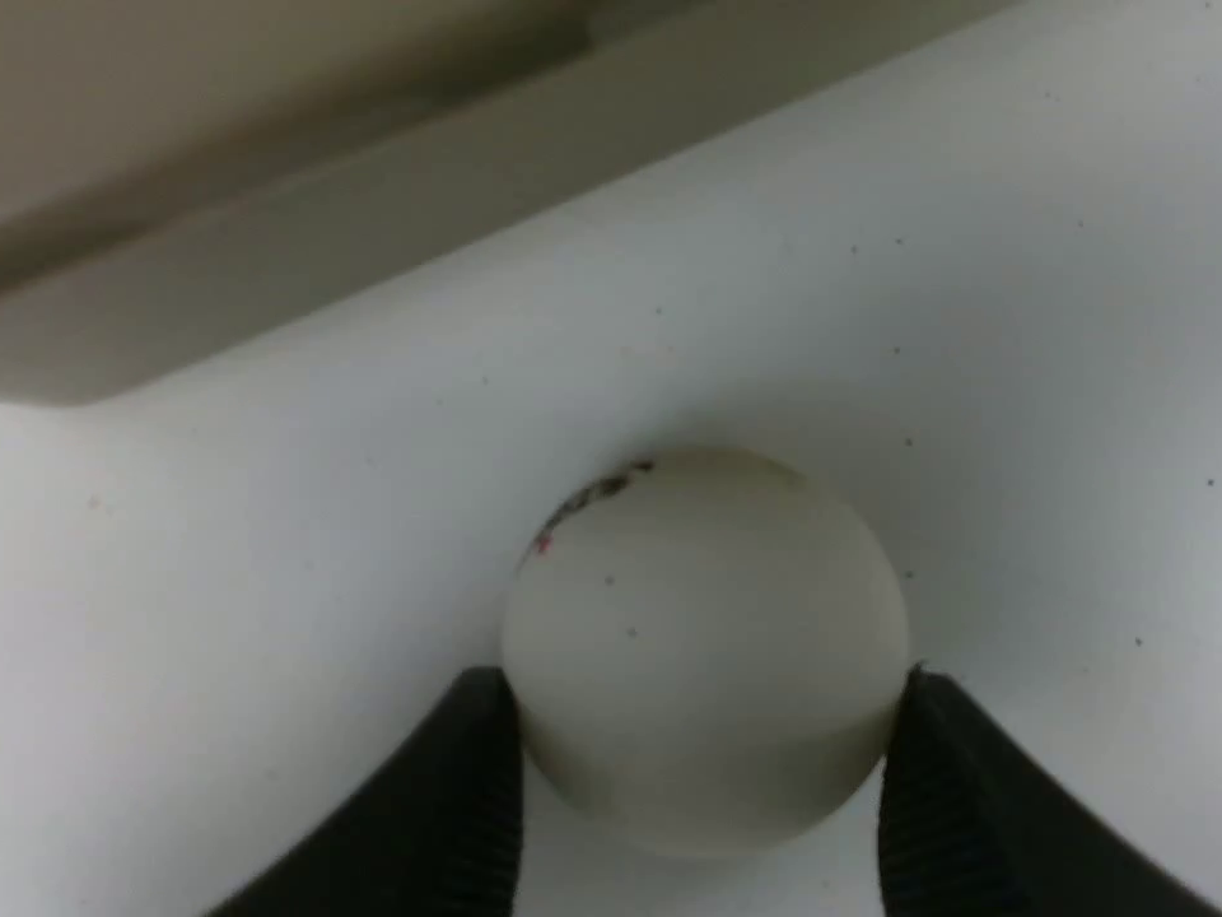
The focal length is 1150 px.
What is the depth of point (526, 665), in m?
0.110
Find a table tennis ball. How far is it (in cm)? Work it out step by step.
Pixel: (707, 641)
Edges: (656, 460), (763, 849)
Span in pixels = √((763 − 656)² + (849 − 460)²) = 403 px
Physical span ≈ 3.9 cm
Depth = focal length × physical span / span in pixels = 1150 × 3.9 / 403 = 11.1 cm
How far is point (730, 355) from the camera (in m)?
0.142
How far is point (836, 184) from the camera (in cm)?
14.9
